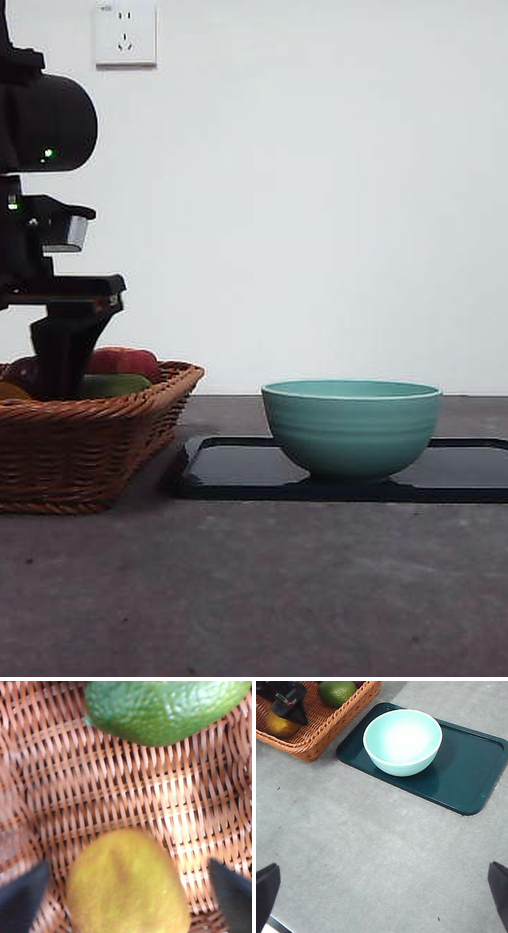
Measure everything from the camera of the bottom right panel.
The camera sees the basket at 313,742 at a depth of 44 centimeters.
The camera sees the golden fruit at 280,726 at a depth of 49 centimeters.
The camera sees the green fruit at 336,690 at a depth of 51 centimeters.
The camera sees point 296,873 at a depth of 39 centimeters.
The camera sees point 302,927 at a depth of 35 centimeters.
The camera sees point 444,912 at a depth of 35 centimeters.
